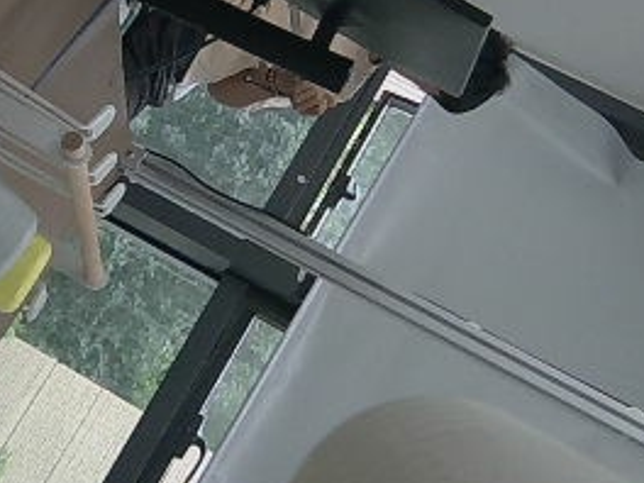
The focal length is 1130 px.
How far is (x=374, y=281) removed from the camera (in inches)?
55.38

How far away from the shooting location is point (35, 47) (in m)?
0.98

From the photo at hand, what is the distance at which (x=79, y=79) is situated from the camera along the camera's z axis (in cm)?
112.2

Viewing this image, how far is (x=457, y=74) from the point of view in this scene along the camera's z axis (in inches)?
47.76

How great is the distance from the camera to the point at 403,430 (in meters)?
0.33

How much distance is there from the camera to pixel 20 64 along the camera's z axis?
972 mm

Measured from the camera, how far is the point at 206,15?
1225mm

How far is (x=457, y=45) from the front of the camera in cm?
107.9

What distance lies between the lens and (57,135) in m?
0.67
